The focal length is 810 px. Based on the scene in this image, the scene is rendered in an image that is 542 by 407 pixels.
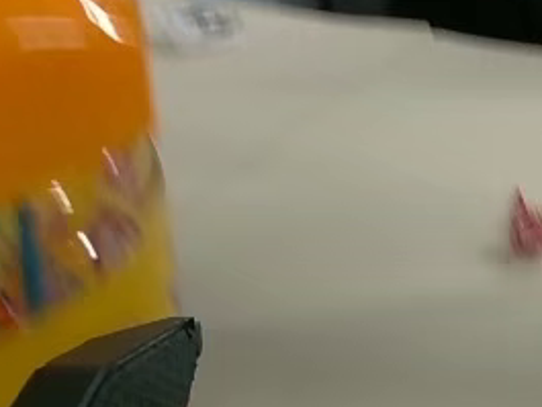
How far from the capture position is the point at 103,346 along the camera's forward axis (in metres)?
0.09

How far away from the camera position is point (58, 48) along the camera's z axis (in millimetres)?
126

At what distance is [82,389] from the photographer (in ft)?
0.24

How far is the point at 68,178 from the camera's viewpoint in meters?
0.13

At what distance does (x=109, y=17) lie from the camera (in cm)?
14.5

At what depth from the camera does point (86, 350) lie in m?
0.09

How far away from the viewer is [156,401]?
91 mm
